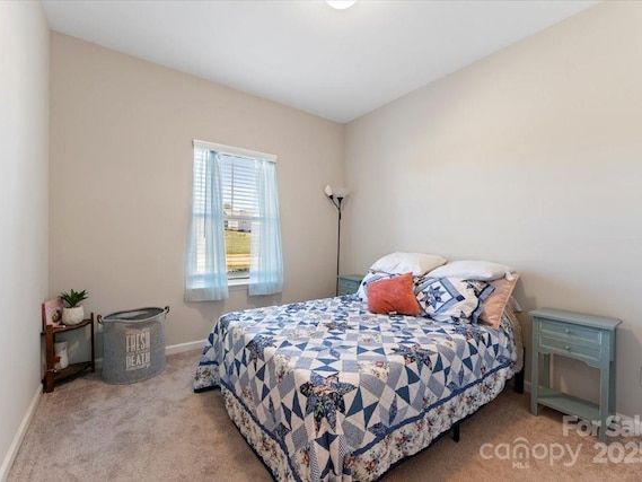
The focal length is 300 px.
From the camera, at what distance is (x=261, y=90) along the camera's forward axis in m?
3.24

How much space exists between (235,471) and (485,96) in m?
3.23

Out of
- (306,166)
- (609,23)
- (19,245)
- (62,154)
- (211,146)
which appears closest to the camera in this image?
(19,245)

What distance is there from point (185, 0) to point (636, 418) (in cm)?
393

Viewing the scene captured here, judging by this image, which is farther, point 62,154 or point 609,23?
point 62,154

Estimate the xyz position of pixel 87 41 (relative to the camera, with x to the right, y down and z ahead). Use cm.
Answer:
(-195, -167, 248)

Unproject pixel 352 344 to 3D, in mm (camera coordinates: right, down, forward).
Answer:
(172, 569, 1643)

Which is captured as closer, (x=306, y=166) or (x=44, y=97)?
(x=44, y=97)

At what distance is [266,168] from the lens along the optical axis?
344cm

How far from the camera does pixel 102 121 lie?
8.35 ft

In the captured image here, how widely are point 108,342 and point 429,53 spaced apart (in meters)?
3.54

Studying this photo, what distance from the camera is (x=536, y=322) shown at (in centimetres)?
201

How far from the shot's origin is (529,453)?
1.64m

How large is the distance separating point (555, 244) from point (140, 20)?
11.5 feet

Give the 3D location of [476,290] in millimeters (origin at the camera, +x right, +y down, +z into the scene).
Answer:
(1116, 356, 2158)

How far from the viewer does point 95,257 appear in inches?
99.5

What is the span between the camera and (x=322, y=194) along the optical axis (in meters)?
3.93

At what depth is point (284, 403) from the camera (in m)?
1.32

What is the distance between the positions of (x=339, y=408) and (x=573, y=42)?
9.26ft

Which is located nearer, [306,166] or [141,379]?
[141,379]

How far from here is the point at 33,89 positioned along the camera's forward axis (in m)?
1.91

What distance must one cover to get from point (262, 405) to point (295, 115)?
3223mm

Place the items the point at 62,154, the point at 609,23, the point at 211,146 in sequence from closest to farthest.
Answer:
the point at 609,23, the point at 62,154, the point at 211,146
